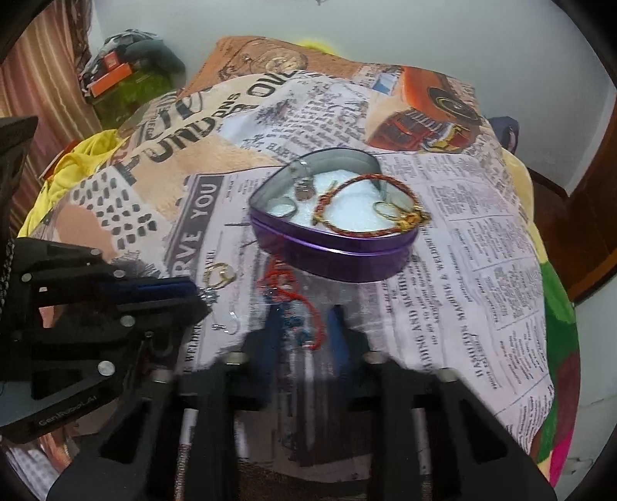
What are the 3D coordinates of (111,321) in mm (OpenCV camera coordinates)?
(-86, 31, 80)

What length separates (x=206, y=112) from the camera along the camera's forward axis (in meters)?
0.276

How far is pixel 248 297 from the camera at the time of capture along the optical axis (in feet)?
0.425

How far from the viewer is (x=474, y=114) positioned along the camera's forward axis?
1.207ft

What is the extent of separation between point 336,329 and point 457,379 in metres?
0.057

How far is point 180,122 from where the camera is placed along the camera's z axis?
0.898 ft

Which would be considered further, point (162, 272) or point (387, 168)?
point (387, 168)

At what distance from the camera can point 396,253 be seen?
117 mm

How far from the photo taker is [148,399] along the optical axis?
0.163 ft

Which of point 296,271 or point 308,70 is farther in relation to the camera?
point 308,70

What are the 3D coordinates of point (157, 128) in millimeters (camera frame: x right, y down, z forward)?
(-216, -190, 274)

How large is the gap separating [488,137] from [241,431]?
18.41 inches

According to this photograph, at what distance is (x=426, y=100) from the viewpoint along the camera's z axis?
15.61 inches

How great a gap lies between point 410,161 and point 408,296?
0.142 metres

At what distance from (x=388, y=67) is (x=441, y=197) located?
2.058 ft

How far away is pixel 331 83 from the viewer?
251 millimetres

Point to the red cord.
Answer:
[287, 285]
